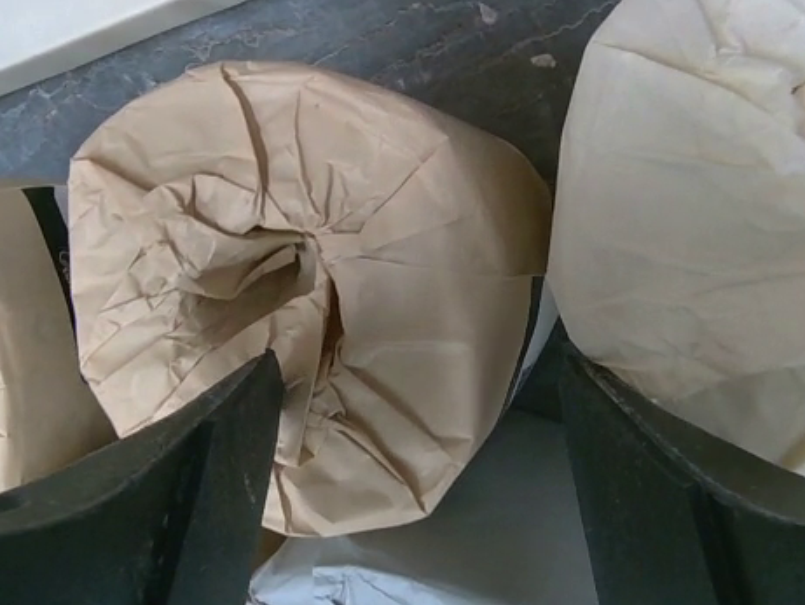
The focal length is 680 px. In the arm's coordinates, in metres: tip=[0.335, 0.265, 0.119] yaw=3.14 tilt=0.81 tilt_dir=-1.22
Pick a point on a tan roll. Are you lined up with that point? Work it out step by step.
Tan roll: at (311, 348)
Spot straight below the gripper: (421, 373)
Gap right in the picture ~ -0.021 m
Gap up in the picture ~ 0.006 m
Picture right, in the arm's axes = (cos(yaw), sin(yaw)) = (cos(3.14), sin(3.14)) = (-1.000, 0.002)
Picture up, in the arm's axes = (-sin(yaw), cos(yaw)) = (-0.002, -1.000)
Move = gap right * picture right + gap up * picture up = -0.021 * (-1.000, 0.002) + 0.006 * (-0.002, -1.000) = (0.021, -0.006) m
Target = tip + move = (0.335, 0.265) + (0.021, -0.006) = (0.356, 0.259) m
Distance to move = sqrt(0.021**2 + (-0.006)**2) = 0.022 m
Lined up (within 0.02 m)? 0.022 >= 0.02, so no
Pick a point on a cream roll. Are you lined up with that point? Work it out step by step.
Cream roll: at (765, 207)
Spot straight below the gripper: (421, 373)
Gap right in the picture ~ 0.064 m
Gap up in the picture ~ 0.036 m
Picture right, in the arm's axes = (cos(yaw), sin(yaw)) = (cos(3.14), sin(3.14)) = (-1.000, 0.002)
Picture up, in the arm's axes = (-sin(yaw), cos(yaw)) = (-0.002, -1.000)
Move = gap right * picture right + gap up * picture up = 0.064 * (-1.000, 0.002) + 0.036 * (-0.002, -1.000) = (-0.064, -0.036) m
Target = tip + move = (0.335, 0.265) + (-0.064, -0.036) = (0.271, 0.229) m
Distance to move = sqrt((-0.064)**2 + (-0.036)**2) = 0.073 m
Lined up (within 0.02 m)? 0.073 >= 0.02, so no
